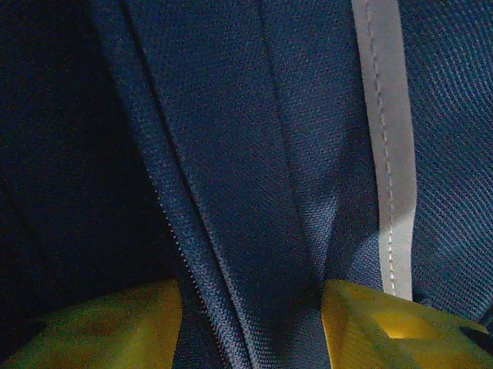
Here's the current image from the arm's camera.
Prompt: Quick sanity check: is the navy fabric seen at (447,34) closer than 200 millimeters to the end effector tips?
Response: yes

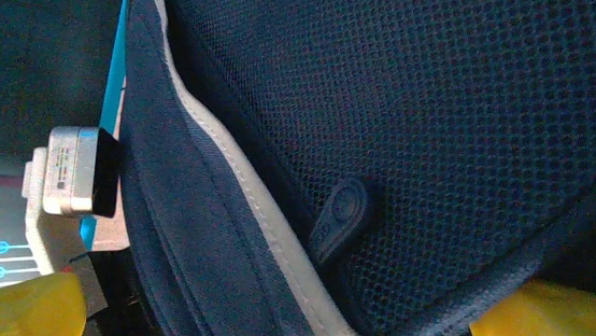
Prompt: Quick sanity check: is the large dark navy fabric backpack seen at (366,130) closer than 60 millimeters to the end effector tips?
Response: yes

